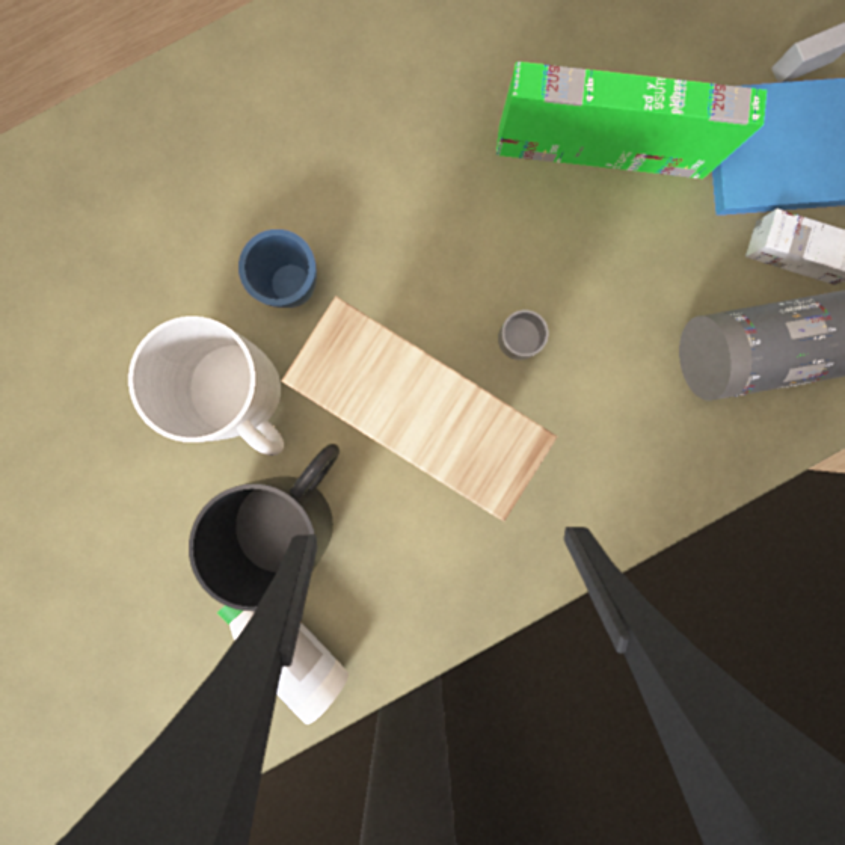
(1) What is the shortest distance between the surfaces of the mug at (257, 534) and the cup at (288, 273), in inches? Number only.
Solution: 4
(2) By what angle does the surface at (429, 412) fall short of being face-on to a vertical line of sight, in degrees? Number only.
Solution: 0
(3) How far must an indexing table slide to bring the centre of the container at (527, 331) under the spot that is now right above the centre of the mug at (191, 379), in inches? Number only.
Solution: 9
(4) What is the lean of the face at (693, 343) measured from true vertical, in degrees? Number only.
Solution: 0
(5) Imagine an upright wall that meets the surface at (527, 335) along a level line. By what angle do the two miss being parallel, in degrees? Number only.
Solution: 90
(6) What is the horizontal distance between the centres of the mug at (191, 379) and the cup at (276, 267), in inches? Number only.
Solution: 4
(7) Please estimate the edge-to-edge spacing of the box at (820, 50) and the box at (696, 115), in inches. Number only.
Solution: 3
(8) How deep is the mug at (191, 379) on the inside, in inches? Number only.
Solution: 3
